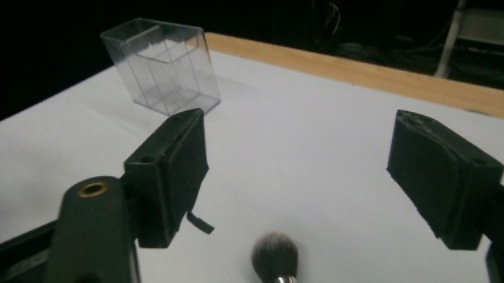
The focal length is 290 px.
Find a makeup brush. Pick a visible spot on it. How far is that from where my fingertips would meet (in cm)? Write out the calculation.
Where the fingertips would meet: pixel (298, 139), depth ~ 11.2 cm
Makeup brush: pixel (275, 250), depth ~ 19.7 cm
Forward = object depth - fingertip depth = 19.7 - 11.2 = 8.5 cm
Right of the fingertips ~ -0.9 cm
Down from the fingertips ~ 8.0 cm
Straight-line distance = sqrt(forward**2 + right**2 + down**2) = sqrt(8.5**2 + (-0.9)**2 + 8.0**2) = 11.7 cm
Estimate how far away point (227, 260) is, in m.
0.221
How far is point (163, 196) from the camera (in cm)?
7.1
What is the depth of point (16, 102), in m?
0.633
